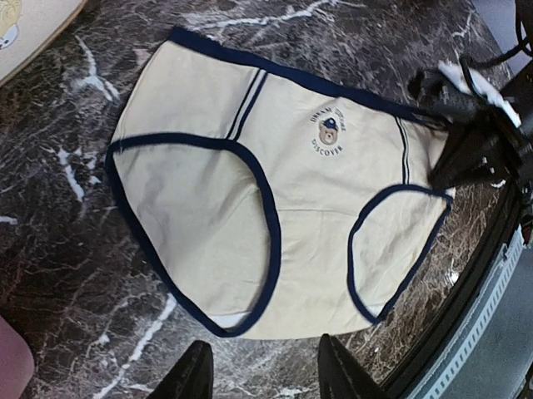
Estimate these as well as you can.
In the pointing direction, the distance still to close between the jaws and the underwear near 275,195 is 12.5 cm.
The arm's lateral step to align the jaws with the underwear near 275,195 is 0.8 cm to the right.
